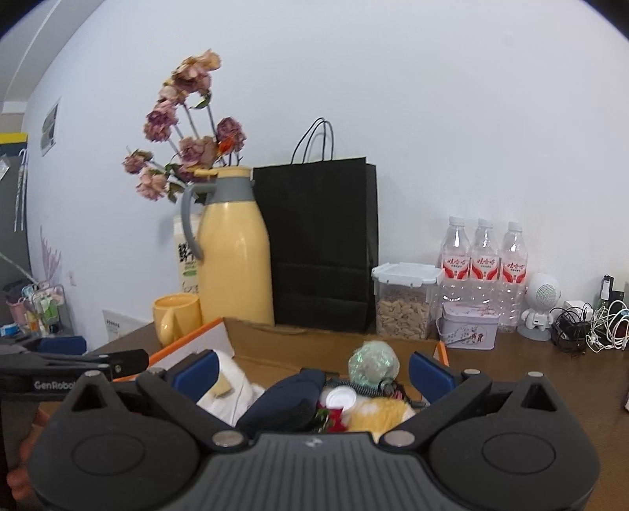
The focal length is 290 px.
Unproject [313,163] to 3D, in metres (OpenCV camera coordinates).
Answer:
(-0.002, -0.226, 0.519)

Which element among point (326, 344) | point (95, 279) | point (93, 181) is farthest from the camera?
point (95, 279)

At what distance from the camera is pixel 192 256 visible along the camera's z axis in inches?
23.35

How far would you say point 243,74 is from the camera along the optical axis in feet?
2.042

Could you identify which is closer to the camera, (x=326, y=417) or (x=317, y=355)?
(x=326, y=417)

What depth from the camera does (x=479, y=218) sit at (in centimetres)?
50.9

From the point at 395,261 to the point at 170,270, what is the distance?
27.07 inches

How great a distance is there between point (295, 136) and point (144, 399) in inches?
26.20

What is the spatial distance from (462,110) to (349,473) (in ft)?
2.154

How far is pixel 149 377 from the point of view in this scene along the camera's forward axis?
0.078 meters

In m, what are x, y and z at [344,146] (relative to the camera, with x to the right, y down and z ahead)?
(0.065, -0.299, 0.588)

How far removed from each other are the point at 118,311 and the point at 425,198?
1.234m

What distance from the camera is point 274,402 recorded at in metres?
0.234

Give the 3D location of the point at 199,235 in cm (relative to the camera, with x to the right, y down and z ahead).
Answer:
(-19.4, -8.1, 46.2)

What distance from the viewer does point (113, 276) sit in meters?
1.019

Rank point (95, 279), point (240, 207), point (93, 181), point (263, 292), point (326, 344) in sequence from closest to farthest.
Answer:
point (326, 344) < point (240, 207) < point (263, 292) < point (93, 181) < point (95, 279)

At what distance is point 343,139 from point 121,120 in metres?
0.926

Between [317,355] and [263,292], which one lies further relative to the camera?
[263,292]

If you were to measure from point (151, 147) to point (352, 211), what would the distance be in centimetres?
75.6

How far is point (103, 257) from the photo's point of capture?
1.029 m

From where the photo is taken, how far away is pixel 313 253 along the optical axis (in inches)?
21.88

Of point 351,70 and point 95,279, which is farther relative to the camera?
point 95,279

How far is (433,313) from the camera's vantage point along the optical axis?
1.608ft
